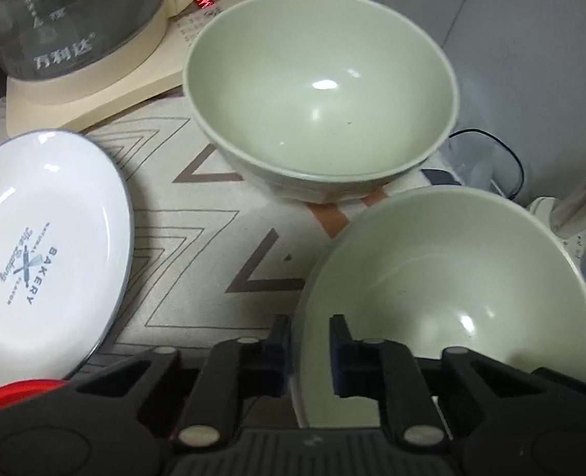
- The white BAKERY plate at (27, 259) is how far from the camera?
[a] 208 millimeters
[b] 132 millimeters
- [a]
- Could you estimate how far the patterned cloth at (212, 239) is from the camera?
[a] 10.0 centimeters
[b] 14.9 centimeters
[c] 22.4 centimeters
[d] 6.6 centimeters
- [c]
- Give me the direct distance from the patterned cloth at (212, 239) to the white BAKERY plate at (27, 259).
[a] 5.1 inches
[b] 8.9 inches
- [a]
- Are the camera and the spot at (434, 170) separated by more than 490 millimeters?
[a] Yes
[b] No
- [b]
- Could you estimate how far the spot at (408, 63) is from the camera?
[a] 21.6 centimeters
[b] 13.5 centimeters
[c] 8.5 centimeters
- [a]
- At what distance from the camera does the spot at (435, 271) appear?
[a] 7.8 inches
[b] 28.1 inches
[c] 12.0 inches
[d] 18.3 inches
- [a]
